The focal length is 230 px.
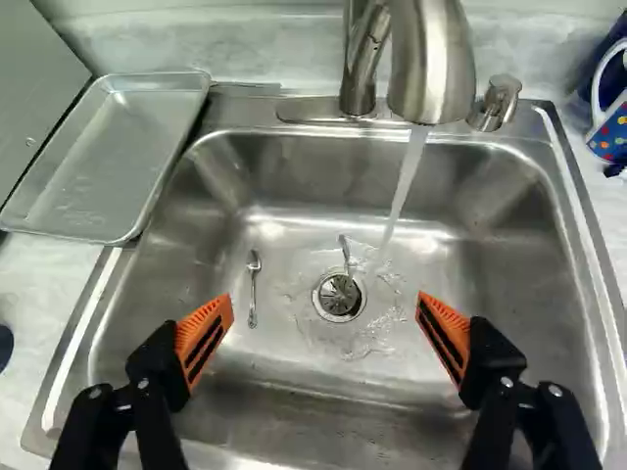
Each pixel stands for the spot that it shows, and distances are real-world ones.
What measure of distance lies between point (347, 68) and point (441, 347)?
334 mm

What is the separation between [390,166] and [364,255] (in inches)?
7.50

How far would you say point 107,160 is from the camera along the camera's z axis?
0.367 metres

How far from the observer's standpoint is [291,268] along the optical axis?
0.507m

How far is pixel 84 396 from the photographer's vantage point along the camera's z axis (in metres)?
0.096

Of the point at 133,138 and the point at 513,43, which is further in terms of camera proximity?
the point at 133,138

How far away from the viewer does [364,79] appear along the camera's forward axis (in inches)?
11.75

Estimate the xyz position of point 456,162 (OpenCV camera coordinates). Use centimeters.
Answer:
(21.2, -13.4, 37.2)

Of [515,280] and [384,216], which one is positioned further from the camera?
[384,216]

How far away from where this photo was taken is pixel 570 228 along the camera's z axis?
0.945 ft

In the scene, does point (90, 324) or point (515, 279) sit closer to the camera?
point (90, 324)

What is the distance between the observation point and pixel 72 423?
0.282 ft

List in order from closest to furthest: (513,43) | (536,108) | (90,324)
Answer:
(90,324) → (513,43) → (536,108)

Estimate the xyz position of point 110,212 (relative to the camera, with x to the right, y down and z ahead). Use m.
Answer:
(-0.302, -0.047, 0.325)

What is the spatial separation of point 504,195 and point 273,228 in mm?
433

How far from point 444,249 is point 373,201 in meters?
0.181

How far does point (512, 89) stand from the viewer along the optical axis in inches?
11.78

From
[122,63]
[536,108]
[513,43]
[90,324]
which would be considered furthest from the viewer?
[122,63]

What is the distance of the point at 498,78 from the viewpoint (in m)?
0.311

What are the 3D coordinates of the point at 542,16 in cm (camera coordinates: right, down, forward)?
(30.6, -32.2, 30.4)

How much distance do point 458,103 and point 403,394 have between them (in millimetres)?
439

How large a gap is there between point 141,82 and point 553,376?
30.32 inches

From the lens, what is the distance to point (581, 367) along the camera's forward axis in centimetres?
23.7
